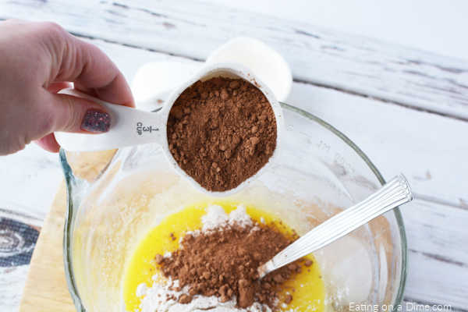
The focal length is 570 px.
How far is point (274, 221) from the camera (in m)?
0.478
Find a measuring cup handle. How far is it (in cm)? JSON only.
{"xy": [118, 129], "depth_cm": 35.1}
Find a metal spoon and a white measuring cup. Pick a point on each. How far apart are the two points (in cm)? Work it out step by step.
Metal spoon: at (342, 224), depth ~ 34.8 cm
White measuring cup: at (157, 122), depth ~ 35.4 cm
Offset in the image plane ~ 12.9 cm
Depth offset = 35.4 - 34.8 = 0.6 cm
Distance = sqrt(offset in the image plane**2 + depth offset**2) = sqrt(12.9**2 + 0.6**2) = 12.9 cm
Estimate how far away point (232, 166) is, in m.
0.370
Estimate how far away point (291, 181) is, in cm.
47.0
